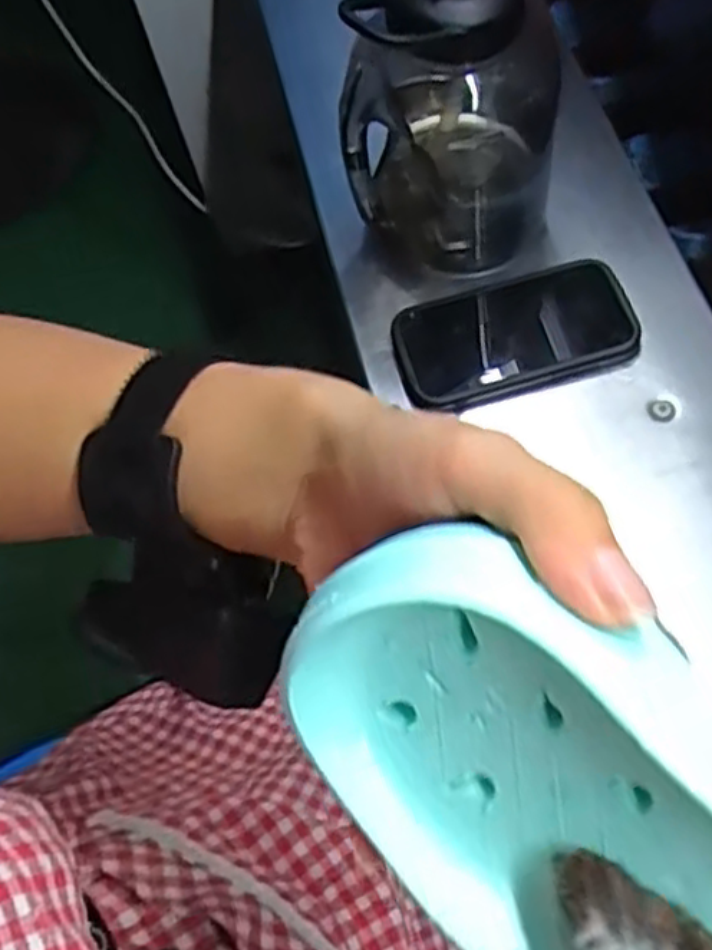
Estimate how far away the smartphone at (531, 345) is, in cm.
60.5
